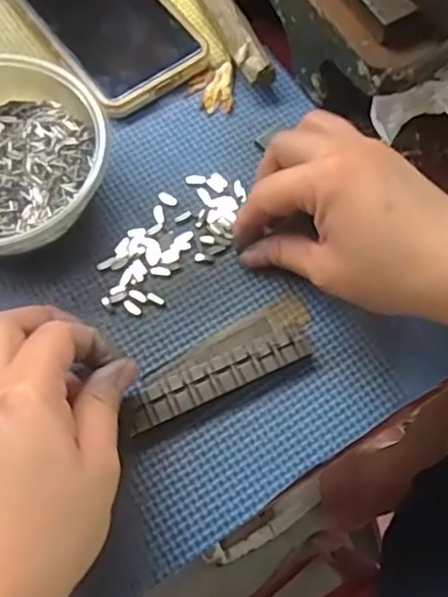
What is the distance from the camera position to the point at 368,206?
0.913 ft

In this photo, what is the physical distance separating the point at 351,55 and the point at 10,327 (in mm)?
216

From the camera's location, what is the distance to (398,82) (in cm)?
33.1

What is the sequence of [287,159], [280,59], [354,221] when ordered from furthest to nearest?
1. [280,59]
2. [287,159]
3. [354,221]

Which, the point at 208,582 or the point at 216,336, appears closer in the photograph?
the point at 216,336

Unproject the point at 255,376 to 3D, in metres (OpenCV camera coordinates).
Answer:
(0.016, 0.038, 0.319)

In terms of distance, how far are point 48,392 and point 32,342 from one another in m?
0.032

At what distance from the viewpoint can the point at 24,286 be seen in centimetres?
35.2

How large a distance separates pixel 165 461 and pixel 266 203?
0.132 meters

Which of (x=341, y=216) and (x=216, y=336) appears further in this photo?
(x=216, y=336)

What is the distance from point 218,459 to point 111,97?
0.216 meters

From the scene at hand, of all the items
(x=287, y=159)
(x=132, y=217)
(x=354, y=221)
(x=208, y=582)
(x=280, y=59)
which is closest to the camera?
(x=354, y=221)

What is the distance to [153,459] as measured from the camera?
0.312 m

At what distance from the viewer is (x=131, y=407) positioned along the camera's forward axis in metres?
0.317

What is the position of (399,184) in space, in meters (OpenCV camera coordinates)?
(0.076, -0.050, 0.284)

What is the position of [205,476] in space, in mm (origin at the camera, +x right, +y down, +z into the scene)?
(-9, 85, 310)

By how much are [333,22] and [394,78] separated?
0.045 meters

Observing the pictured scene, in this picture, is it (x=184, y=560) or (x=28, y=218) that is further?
(x=28, y=218)

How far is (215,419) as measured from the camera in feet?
1.051

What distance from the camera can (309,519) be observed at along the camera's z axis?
104.6 centimetres

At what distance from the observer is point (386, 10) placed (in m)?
0.324

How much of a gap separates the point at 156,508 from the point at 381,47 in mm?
252

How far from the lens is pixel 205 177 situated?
0.373m
